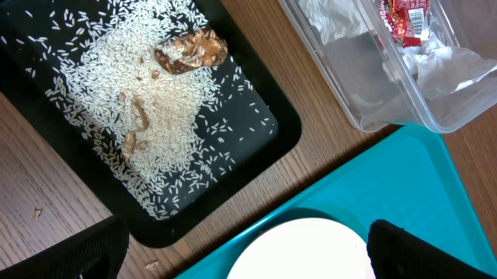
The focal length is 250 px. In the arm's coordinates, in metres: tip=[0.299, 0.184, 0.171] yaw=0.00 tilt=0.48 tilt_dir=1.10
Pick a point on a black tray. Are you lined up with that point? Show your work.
Black tray: pixel (158, 233)
Where the gripper would land: (210, 166)
Offset right in the picture ≈ -0.051 m
Offset up in the picture ≈ -0.062 m
Picture right, in the arm's axes = (cos(yaw), sin(yaw)) = (cos(0.00), sin(0.00)) = (1.000, 0.000)
Picture up, in the arm's axes = (-sin(yaw), cos(yaw)) = (0.000, 1.000)
Move = offset right × picture right + offset up × picture up = -0.051 × (1.000, 0.000) + (-0.062) × (0.000, 1.000) = (-0.051, -0.062) m
Target = tip + move = (0.299, 0.184) + (-0.051, -0.062) = (0.248, 0.122) m
Length of the move = √((-0.051)² + (-0.062)²) = 0.080 m
Lined up (within 0.02 m)? 0.080 ≥ 0.02, so no
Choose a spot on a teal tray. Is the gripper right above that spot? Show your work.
Teal tray: pixel (397, 185)
Where the gripper would land: (210, 166)
Offset right in the picture ≈ 0.236 m
Offset up in the picture ≈ -0.030 m
Picture right, in the arm's axes = (cos(yaw), sin(yaw)) = (cos(0.00), sin(0.00)) = (1.000, 0.000)
Picture up, in the arm's axes = (-sin(yaw), cos(yaw)) = (0.000, 1.000)
Move = offset right × picture right + offset up × picture up = 0.236 × (1.000, 0.000) + (-0.030) × (0.000, 1.000) = (0.236, -0.030) m
Target = tip + move = (0.299, 0.184) + (0.236, -0.030) = (0.535, 0.154) m
Length of the move = √(0.236² + (-0.030)²) = 0.238 m
Lined up (within 0.02 m)? 0.238 ≥ 0.02, so no
